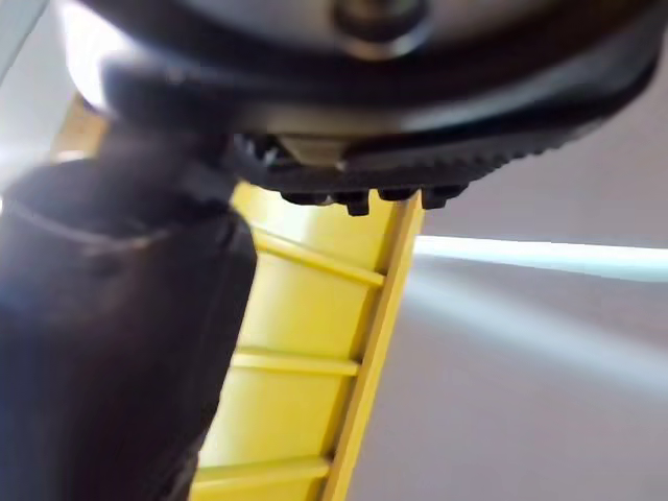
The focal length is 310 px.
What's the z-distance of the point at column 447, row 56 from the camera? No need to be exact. 0.05 m.
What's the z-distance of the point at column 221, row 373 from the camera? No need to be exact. 0.07 m.
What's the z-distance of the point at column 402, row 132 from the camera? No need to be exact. 0.05 m.
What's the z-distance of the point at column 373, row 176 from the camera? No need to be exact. 0.07 m.
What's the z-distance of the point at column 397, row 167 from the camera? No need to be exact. 0.06 m.
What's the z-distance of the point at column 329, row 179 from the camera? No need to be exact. 0.07 m.
